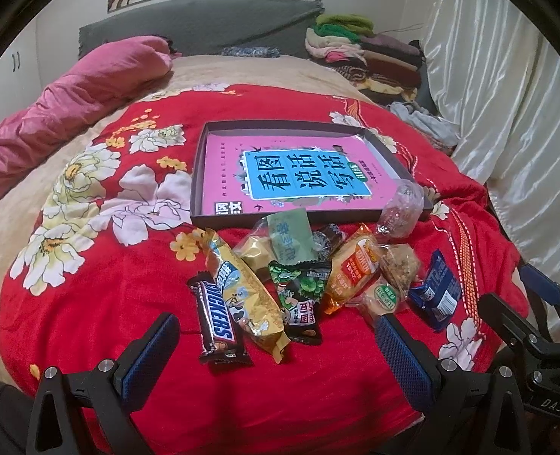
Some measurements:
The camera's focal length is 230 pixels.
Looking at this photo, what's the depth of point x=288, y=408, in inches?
5 in

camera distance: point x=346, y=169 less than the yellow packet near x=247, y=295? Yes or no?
no

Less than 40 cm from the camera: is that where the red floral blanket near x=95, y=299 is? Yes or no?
yes

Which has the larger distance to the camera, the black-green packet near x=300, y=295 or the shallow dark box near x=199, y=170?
the shallow dark box

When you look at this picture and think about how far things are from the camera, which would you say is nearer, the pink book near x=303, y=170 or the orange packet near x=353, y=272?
the orange packet

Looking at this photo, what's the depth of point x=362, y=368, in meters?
0.16 m

